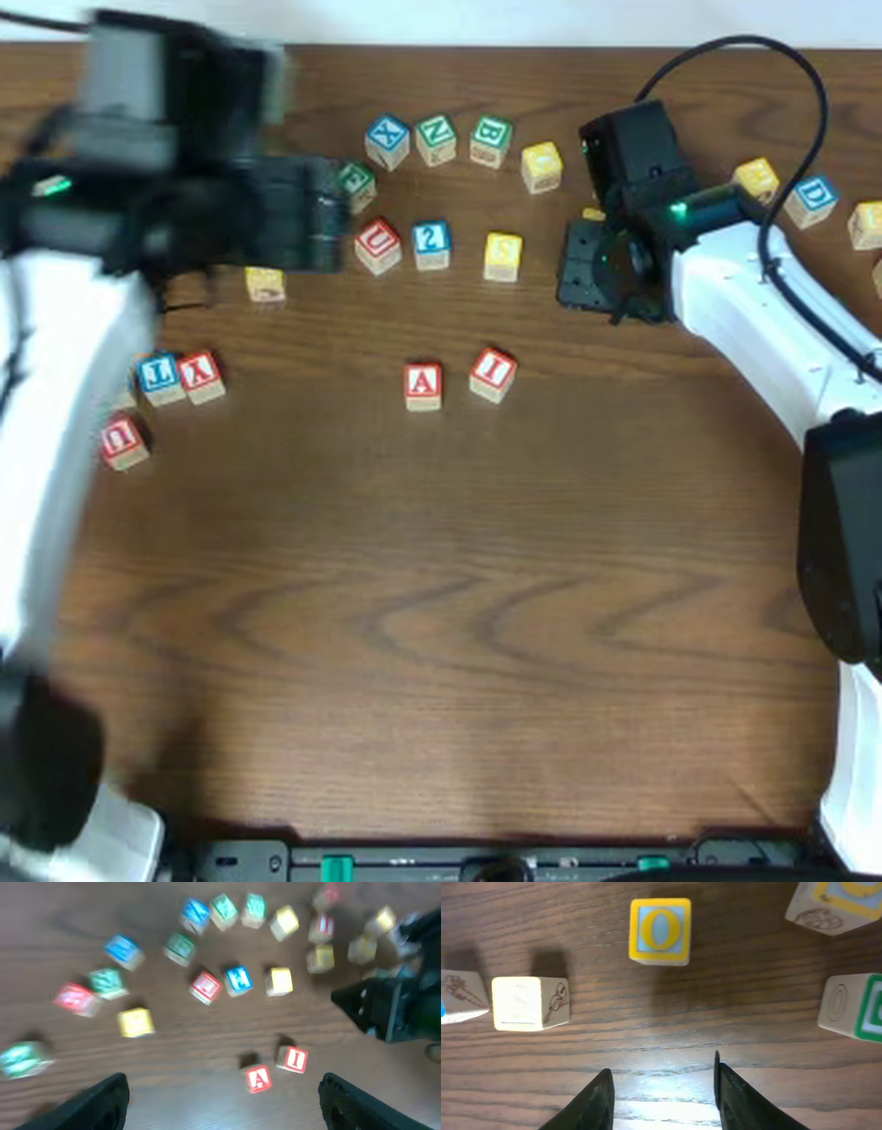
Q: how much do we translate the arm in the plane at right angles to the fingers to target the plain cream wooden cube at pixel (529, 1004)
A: Move 7.2 cm left and 2.1 cm up.
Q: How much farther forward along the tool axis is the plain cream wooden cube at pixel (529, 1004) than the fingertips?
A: The plain cream wooden cube at pixel (529, 1004): 3.9 cm.
